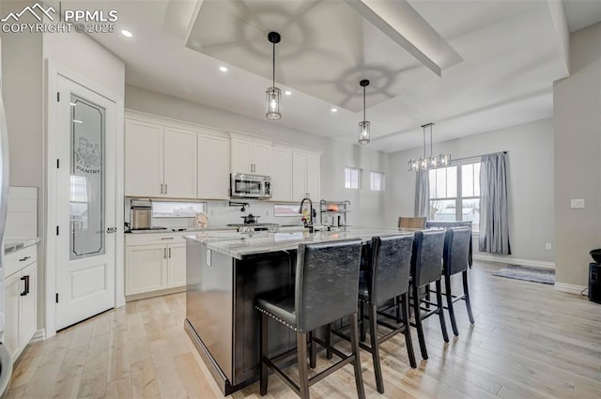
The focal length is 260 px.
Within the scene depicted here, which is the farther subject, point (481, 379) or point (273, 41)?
point (273, 41)

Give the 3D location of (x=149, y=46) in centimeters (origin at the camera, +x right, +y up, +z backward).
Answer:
(-167, 170, -286)

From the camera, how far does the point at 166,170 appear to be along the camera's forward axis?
379 centimetres

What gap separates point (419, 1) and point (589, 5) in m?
2.45

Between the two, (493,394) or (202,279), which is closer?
(493,394)

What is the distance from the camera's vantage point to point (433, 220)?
278 inches

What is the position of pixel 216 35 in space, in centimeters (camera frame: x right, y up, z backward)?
(-71, 138, -217)

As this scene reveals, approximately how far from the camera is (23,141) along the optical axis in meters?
2.30

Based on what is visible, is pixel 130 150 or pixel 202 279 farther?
pixel 130 150

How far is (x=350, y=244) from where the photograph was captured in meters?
1.51

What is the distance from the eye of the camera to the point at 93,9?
2373mm

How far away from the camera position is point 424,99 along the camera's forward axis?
13.7 feet

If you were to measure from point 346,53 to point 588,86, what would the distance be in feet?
11.5

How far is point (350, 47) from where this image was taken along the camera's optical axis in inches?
91.9

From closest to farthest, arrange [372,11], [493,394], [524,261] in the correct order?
[493,394] < [372,11] < [524,261]

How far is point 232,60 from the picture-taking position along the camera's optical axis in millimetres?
2561

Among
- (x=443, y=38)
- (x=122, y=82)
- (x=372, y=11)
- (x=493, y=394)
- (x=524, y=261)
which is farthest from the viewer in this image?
(x=524, y=261)

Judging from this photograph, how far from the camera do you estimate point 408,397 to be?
5.22 feet

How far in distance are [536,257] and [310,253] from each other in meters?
6.34

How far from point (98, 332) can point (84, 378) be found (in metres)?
0.79

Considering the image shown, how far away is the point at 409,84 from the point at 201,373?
11.3 ft

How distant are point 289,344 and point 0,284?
1608 millimetres

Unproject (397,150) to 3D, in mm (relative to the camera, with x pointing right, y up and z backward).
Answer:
(2945, 1480, -7801)
